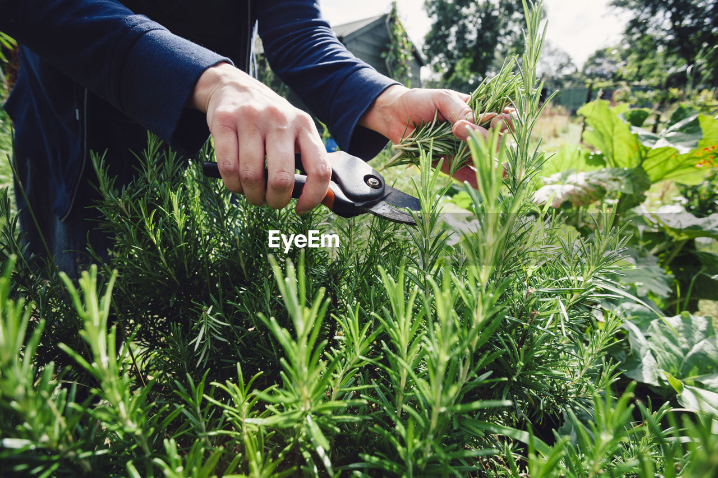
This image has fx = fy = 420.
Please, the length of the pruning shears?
20.7 centimeters.

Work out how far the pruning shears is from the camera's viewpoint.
39.0 centimeters.

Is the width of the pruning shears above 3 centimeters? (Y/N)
Y.

